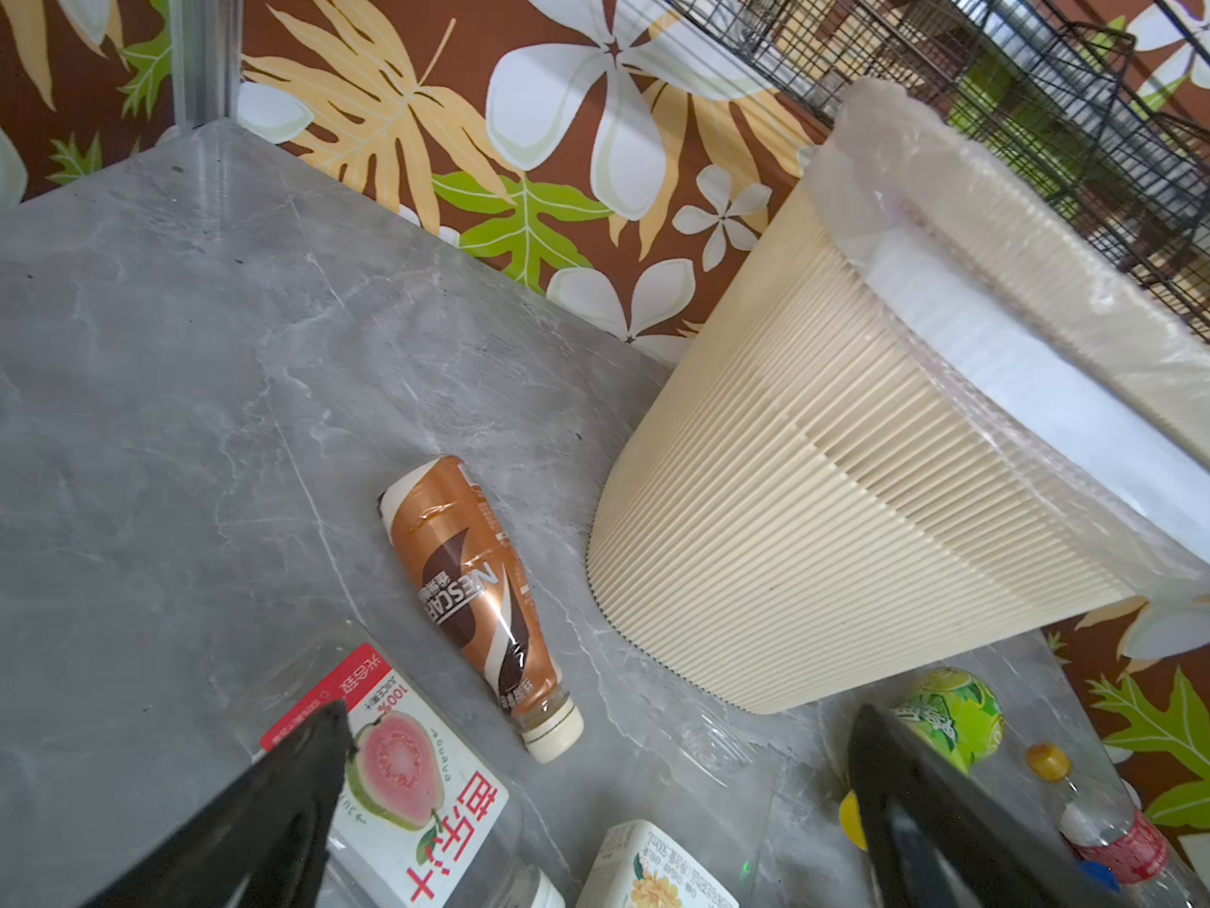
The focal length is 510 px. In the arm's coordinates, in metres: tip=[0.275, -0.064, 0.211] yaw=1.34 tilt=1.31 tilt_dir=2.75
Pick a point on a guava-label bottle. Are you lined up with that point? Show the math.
Guava-label bottle: at (407, 787)
Going straight down, the gripper lands at: (386, 867)
Error right in the picture ≈ 0.001 m
Error up in the picture ≈ 0.025 m
Picture right, in the arm's axes = (cos(yaw), sin(yaw)) = (cos(1.34), sin(1.34)) = (0.229, 0.973)
Picture up, in the arm's axes = (-sin(yaw), cos(yaw)) = (-0.973, 0.229)
Move = error right × picture right + error up × picture up = 0.001 × (0.229, 0.973) + 0.025 × (-0.973, 0.229) = (-0.024, 0.007) m
Target = tip + move = (0.275, -0.064) + (-0.024, 0.007) = (0.251, -0.057) m
Distance to move = √((-0.024)² + 0.007²) = 0.025 m
Lined up (within 0.02 m)? 0.025 ≥ 0.02, so no
